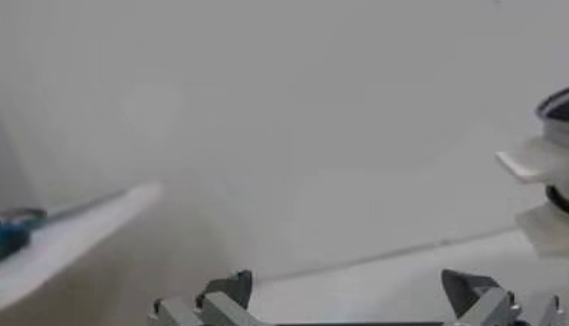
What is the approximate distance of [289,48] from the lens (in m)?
0.70

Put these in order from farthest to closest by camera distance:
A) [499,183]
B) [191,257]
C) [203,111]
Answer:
[191,257], [203,111], [499,183]

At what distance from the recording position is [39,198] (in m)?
0.84

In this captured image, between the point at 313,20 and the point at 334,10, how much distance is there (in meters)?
0.03

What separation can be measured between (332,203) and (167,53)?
0.34 metres

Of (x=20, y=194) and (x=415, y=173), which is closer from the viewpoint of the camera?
(x=415, y=173)

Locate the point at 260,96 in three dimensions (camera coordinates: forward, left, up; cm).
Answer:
(72.5, 3.4, 9.9)

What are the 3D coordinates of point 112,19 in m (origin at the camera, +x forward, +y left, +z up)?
(0.741, 0.259, 0.217)

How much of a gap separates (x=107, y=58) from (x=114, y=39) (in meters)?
0.03

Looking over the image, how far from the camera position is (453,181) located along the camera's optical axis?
694 millimetres

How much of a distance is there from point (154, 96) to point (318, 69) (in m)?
0.26

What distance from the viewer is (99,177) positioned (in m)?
0.81

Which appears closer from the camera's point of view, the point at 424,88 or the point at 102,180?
the point at 424,88

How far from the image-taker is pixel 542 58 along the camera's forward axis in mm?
632

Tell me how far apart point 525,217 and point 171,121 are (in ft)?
1.78

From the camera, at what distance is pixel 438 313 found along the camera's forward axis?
540 millimetres

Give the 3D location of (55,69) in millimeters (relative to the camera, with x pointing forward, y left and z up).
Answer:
(778, 361, 147)

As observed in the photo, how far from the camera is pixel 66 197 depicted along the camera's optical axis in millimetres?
828

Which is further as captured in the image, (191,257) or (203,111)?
(191,257)

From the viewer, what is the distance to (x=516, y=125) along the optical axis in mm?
658

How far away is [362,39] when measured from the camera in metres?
0.68

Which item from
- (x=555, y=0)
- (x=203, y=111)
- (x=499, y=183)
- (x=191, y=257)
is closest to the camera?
(x=555, y=0)

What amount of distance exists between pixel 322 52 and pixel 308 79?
0.04 metres
